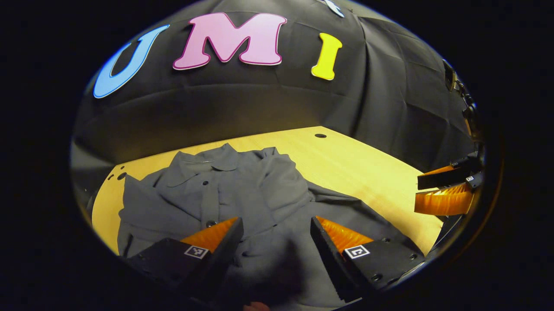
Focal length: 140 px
Query: Is the wooden table near (355, 164) more remote from the camera than the grey button-up shirt near (242, 190)?
Result: Yep.
Query: Camera-to-surface at (255, 125) range? [metres] Leave out the unit.
Result: 0.556
Query: For this image, determine the depth of the surface at (199, 75). [metres] Leave out the unit.
Result: 0.310
Query: How far into the scene is the surface at (315, 155), counting from the camera? [metres] Leave out the unit.
Result: 0.415
Query: Tell me the distance from the camera to the surface at (331, 166). [metres] Leave out the unit.
Result: 0.353
Query: I'd like the distance from the camera to the surface at (343, 196). [metres] Leave out the unit.
Result: 0.221
